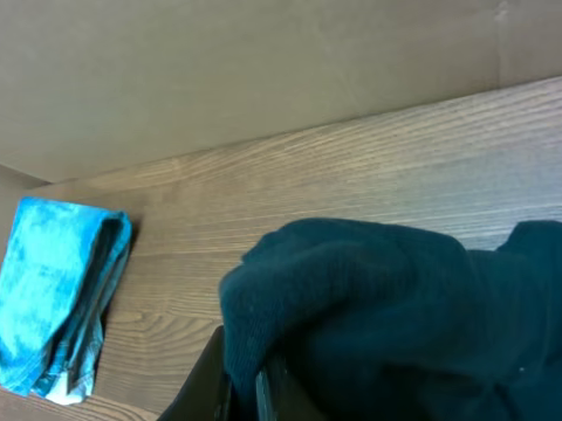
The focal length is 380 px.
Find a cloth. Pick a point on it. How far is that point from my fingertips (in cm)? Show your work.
Where the fingertips would meet: at (242, 348), depth ≈ 9.5 cm
Cloth: at (32, 340), depth ≈ 51.4 cm
Ahead = object depth - fingertip depth = 51.4 - 9.5 = 41.9 cm
Right of the fingertips ≈ -28.8 cm
Down from the fingertips ≈ 14.5 cm
Distance = √(ahead² + right² + down²) = √(41.9² + (-28.8)² + 14.5²) = 52.9 cm
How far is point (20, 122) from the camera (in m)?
0.567
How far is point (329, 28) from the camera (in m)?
0.350
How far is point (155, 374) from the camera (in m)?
0.512
